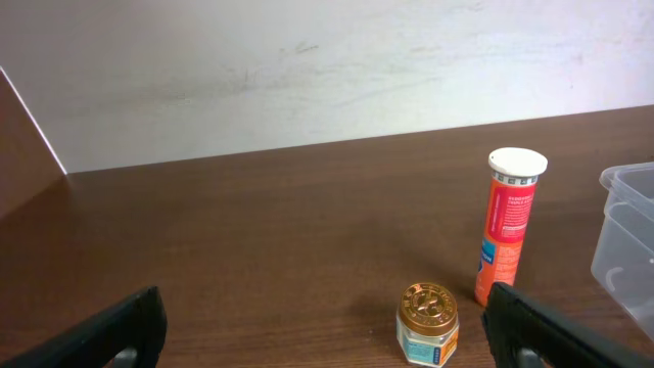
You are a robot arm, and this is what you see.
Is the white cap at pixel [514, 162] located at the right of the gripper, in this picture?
Yes
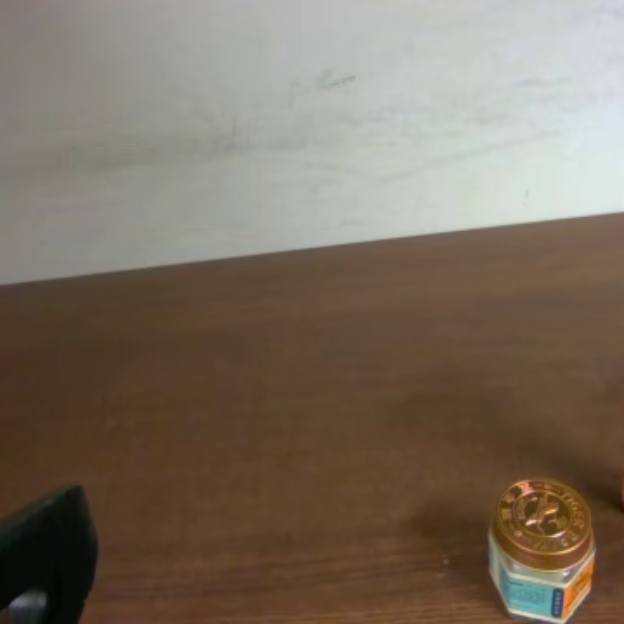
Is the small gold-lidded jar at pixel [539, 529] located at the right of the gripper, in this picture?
Yes
